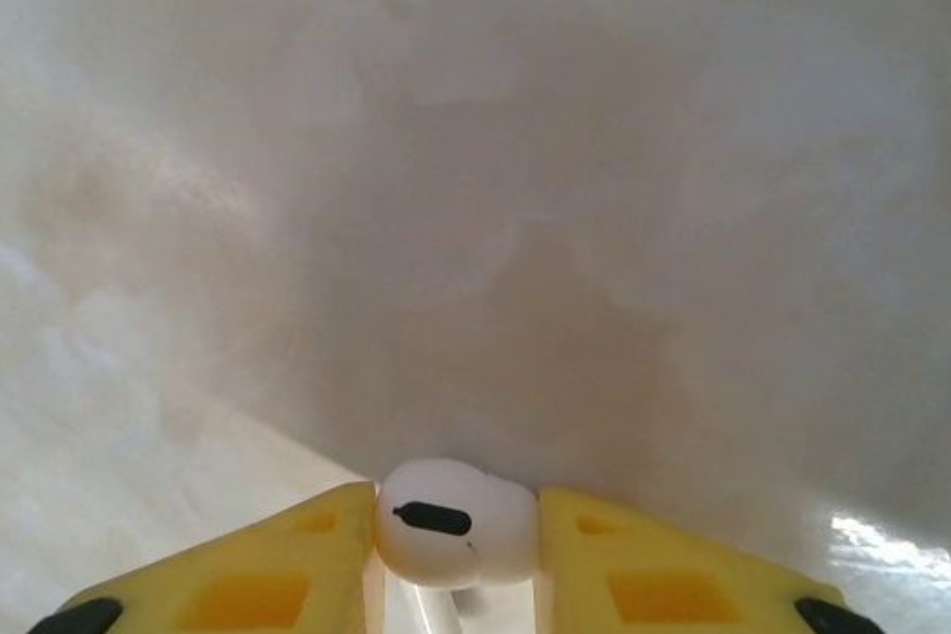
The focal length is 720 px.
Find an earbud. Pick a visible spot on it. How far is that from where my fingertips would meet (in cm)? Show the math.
Where the fingertips would meet: at (462, 522), depth ≈ 9.3 cm
Earbud: at (454, 525), depth ≈ 8.4 cm
Forward = object depth − fingertip depth = 8.4 − 9.3 = -0.9 cm
Right of the fingertips ≈ -0.1 cm
Down from the fingertips ≈ -0.3 cm
Total distance = √(forward² + right² + down²) = √((-0.9)² + (-0.1)² + (-0.3)²) = 1.0 cm
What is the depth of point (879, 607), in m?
0.081
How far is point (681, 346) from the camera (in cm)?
8.0
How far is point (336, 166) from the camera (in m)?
0.088
